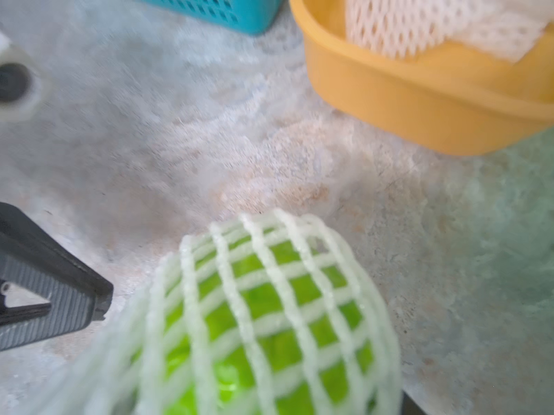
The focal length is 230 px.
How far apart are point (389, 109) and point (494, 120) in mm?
45

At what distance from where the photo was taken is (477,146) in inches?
5.71

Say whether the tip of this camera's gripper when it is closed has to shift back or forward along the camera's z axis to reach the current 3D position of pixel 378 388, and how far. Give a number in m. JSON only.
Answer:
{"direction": "back", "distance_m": 0.023}

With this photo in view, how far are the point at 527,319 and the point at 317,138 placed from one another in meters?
0.162

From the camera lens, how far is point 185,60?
0.212 metres

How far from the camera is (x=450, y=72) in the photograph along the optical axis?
17.3 centimetres

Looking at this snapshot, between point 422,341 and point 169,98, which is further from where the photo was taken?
point 169,98

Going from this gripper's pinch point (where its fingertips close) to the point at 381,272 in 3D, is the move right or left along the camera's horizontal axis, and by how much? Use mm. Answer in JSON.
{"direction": "right", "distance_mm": 78}

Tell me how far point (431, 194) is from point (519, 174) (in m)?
0.049

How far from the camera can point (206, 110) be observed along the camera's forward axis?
200mm

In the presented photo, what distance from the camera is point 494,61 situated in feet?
0.560

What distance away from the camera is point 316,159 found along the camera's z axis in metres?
0.180

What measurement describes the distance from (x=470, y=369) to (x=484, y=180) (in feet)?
0.356

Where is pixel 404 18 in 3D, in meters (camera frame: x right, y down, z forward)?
(0.076, -0.107, 0.157)

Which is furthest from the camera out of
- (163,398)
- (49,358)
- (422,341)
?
(49,358)

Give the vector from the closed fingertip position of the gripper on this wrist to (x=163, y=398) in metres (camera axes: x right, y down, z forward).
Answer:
(-0.014, -0.018, -0.047)

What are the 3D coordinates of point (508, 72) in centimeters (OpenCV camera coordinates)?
(14.6, -8.0, 17.1)

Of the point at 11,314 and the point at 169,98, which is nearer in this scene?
the point at 11,314

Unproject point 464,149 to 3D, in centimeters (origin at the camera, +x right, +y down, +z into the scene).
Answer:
(10.9, -3.1, 15.2)

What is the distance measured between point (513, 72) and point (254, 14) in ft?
0.571

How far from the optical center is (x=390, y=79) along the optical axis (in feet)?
0.388

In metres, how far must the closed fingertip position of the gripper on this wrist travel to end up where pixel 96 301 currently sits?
0.081

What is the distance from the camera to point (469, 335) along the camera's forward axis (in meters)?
0.149

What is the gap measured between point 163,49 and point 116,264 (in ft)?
0.624

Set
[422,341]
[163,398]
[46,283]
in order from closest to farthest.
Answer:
[163,398]
[46,283]
[422,341]

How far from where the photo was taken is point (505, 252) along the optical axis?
0.512 ft

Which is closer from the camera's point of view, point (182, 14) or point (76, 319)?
point (76, 319)
